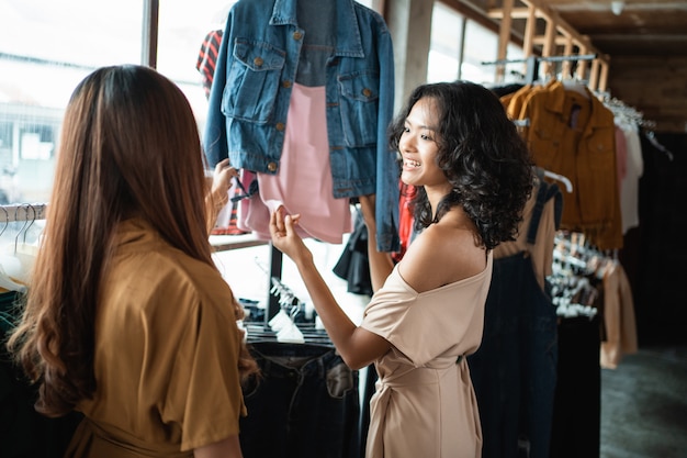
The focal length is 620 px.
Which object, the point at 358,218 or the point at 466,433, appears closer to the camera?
the point at 466,433

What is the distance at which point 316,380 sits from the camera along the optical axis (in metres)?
1.69

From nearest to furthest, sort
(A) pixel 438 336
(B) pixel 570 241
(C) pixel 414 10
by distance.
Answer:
(A) pixel 438 336 → (C) pixel 414 10 → (B) pixel 570 241

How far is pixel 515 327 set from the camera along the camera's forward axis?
2.34 meters

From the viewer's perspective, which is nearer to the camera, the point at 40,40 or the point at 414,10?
the point at 40,40

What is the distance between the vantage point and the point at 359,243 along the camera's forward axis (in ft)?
8.86

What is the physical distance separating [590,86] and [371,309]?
5464mm

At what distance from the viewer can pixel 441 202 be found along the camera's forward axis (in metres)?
1.64

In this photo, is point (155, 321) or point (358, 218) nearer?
point (155, 321)

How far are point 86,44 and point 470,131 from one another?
1129 mm

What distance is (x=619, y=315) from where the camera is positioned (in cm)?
375

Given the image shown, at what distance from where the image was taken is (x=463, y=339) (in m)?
1.61

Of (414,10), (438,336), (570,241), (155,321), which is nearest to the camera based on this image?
(155,321)

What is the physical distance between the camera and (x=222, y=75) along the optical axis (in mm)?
1757

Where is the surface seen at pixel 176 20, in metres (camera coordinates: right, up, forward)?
(-0.57, 0.71, 2.12)

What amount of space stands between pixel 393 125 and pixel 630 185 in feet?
8.44

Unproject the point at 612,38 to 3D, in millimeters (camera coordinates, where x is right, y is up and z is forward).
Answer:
(2681, 1890, 6164)

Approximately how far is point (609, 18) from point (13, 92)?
5.00 m

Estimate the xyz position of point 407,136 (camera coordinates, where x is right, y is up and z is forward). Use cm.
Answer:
(17, 25, 168)

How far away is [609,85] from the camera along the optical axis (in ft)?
24.1

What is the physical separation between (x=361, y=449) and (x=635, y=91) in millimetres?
6540

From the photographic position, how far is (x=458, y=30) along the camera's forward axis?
13.8ft

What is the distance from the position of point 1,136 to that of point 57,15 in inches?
14.7
